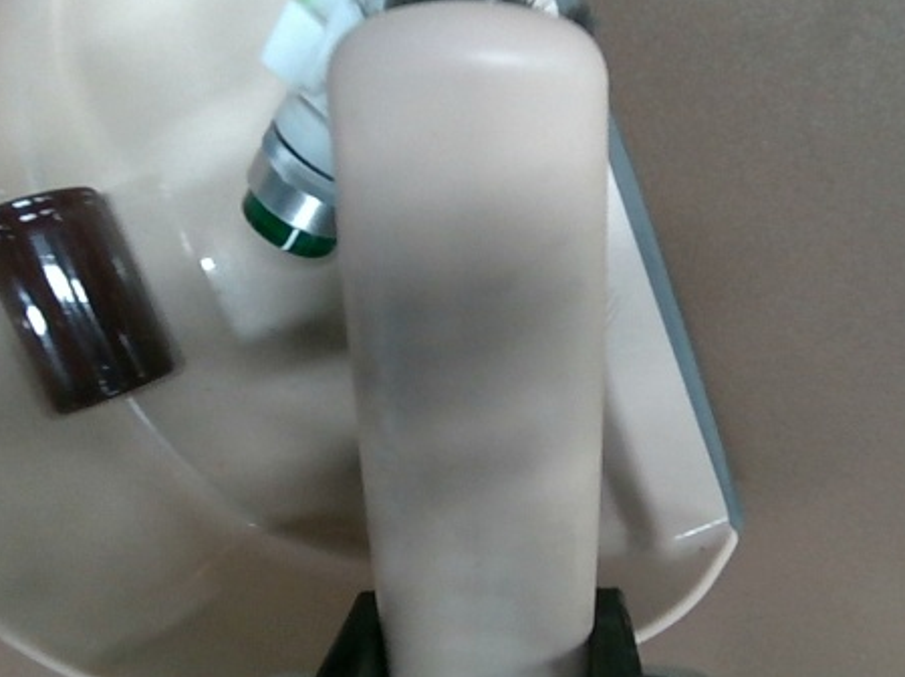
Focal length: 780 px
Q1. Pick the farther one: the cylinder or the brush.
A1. the cylinder

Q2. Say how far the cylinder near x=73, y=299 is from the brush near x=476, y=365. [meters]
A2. 0.13 m

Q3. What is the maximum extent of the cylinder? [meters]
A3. 0.05 m

